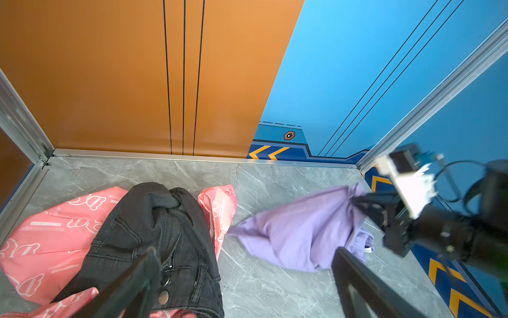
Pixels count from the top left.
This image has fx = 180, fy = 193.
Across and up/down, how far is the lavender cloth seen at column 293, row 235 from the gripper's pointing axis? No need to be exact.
It's 11 cm to the right and 26 cm down.
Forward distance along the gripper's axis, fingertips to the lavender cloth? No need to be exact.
The lavender cloth is 23 cm ahead.
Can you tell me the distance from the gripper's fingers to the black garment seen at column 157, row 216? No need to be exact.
Approximately 31 cm.
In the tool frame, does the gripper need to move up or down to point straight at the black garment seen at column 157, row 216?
For pointing at the black garment seen at column 157, row 216, the required vertical shift in the end effector's frame is down.
